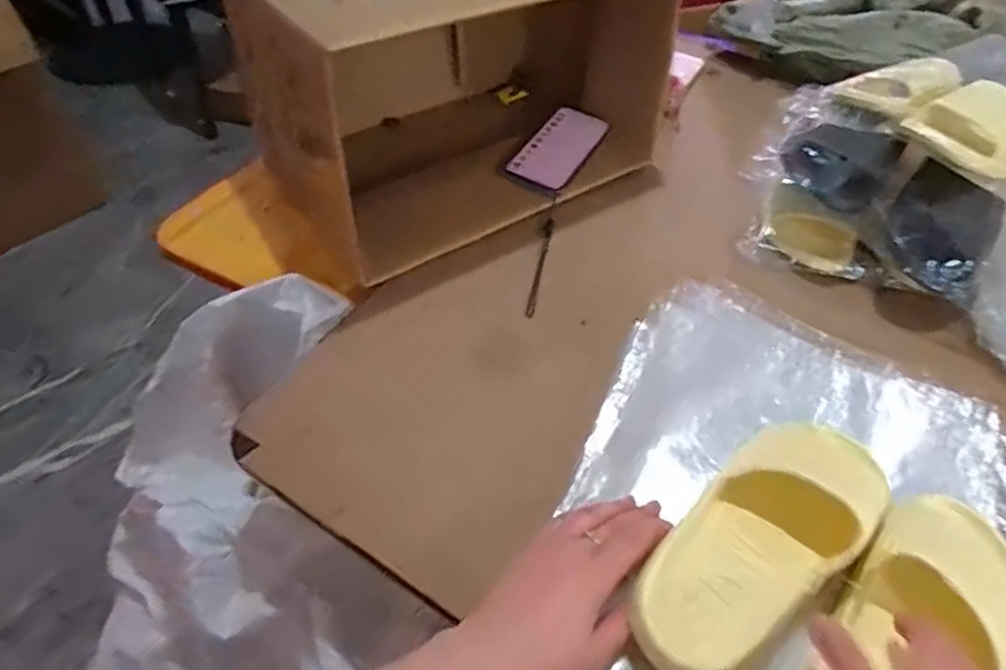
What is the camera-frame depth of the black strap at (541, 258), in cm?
70.6
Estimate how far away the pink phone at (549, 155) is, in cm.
80.5
